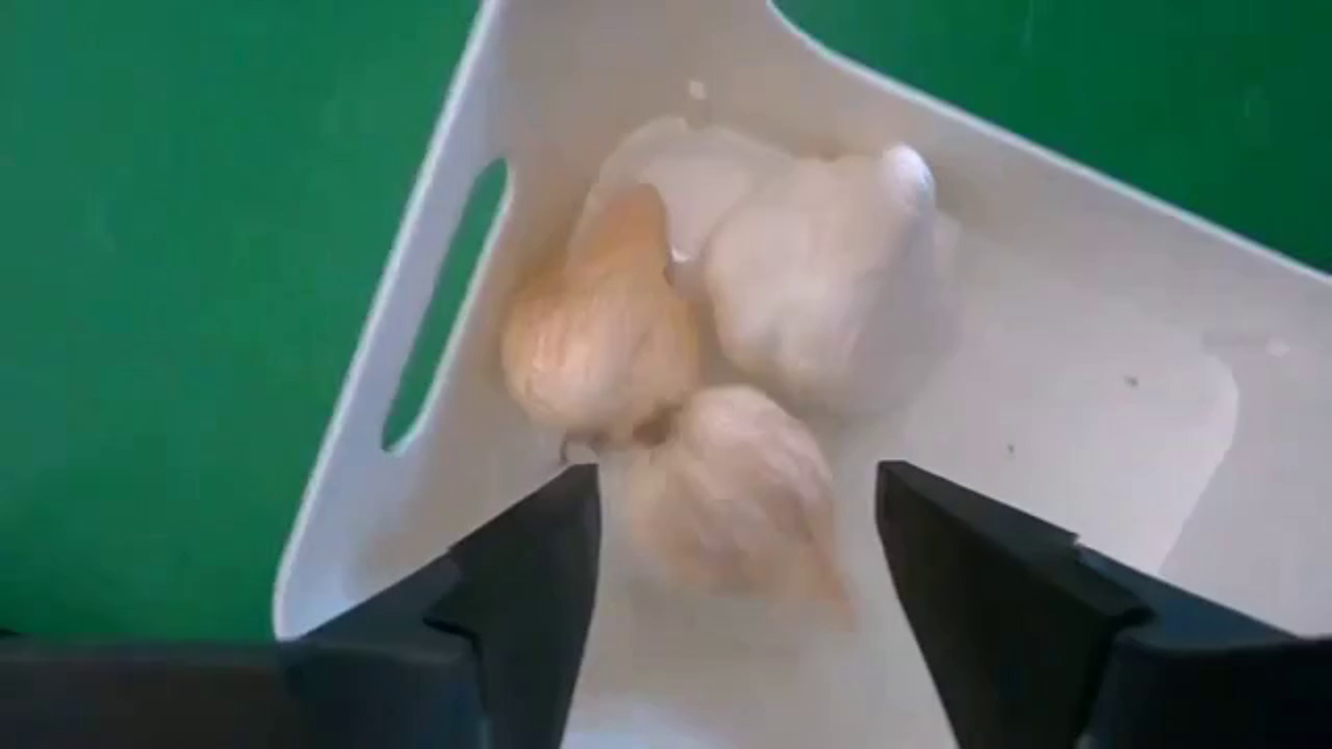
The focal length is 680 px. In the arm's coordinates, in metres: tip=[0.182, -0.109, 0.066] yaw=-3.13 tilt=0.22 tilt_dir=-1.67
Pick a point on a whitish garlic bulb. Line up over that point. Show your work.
Whitish garlic bulb: at (729, 487)
Spot straight below the gripper: (720, 462)
Error right in the image ~ 0.002 m
Error up in the image ~ -0.005 m
Image right, in the arm's axes = (cos(yaw), sin(yaw)) = (cos(-3.13), sin(-3.13)) = (-1.000, -0.012)
Image up, in the arm's axes = (-sin(yaw), cos(yaw)) = (0.012, -1.000)
Move = error right * image right + error up * image up = 0.002 * (-1.000, -0.012) + (-0.005) * (0.012, -1.000) = (-0.002, 0.005) m
Goal = tip + move = (0.182, -0.109) + (-0.002, 0.005) = (0.180, -0.104) m
Length of the move = sqrt((-0.002)**2 + 0.005**2) = 0.005 m
Lined up to begin with (within 0.02 m)? 0.005 < 0.02, so yes
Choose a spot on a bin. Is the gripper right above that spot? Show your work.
Bin: at (1120, 404)
Spot straight below the gripper: (720, 462)
Error right in the image ~ 0.111 m
Error up in the image ~ 0.004 m
Image right, in the arm's axes = (cos(yaw), sin(yaw)) = (cos(-3.13), sin(-3.13)) = (-1.000, -0.012)
Image up, in the arm's axes = (-sin(yaw), cos(yaw)) = (0.012, -1.000)
Move = error right * image right + error up * image up = 0.111 * (-1.000, -0.012) + 0.004 * (0.012, -1.000) = (-0.111, -0.005) m
Goal = tip + move = (0.182, -0.109) + (-0.111, -0.005) = (0.071, -0.114) m
Length of the move = sqrt((-0.111)**2 + (-0.005)**2) = 0.111 m
Lined up (within 0.02 m)? 0.111 >= 0.02, so no
